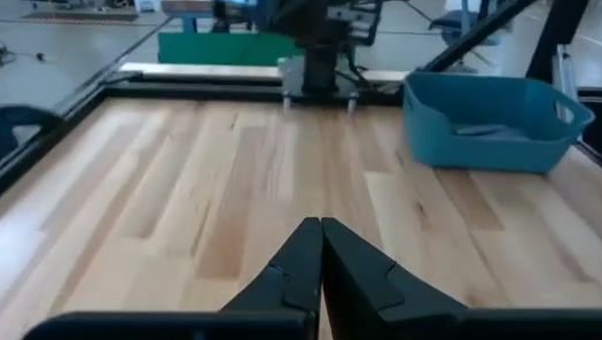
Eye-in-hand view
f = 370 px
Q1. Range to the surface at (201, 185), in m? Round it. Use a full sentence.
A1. The distance from the camera to the surface at (201, 185) is 0.43m.

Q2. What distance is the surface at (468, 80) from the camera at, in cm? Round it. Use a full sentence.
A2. From the viewpoint of this photo, the surface at (468, 80) is 53cm away.

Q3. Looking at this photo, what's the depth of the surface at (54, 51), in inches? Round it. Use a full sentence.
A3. The distance between the lens and the surface at (54, 51) is 146in.

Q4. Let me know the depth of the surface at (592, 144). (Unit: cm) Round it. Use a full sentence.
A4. The camera sees the surface at (592, 144) at a depth of 65cm.

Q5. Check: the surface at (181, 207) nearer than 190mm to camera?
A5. No.

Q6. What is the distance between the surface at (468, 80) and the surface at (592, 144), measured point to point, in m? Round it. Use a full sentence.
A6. Measured in 3D, the distance from the surface at (468, 80) to the surface at (592, 144) is 0.30m.

